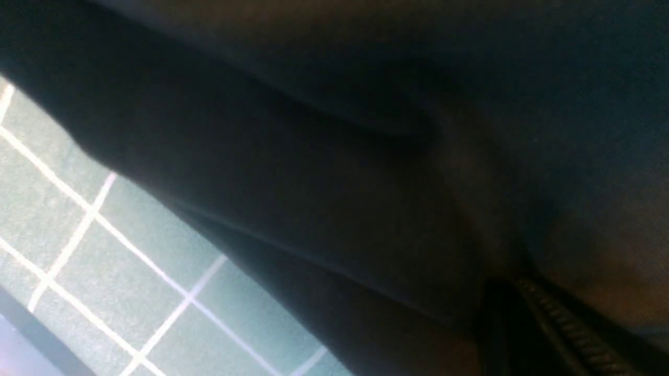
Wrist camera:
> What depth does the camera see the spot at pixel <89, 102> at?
Approx. 14.3 cm.
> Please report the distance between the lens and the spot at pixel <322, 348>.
Approx. 16.7 cm.
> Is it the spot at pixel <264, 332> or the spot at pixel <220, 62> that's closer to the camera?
The spot at pixel <220, 62>.
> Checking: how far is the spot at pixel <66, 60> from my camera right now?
Approx. 14.1 cm.
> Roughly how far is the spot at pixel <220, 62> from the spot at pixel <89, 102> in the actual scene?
Approx. 4.5 cm.
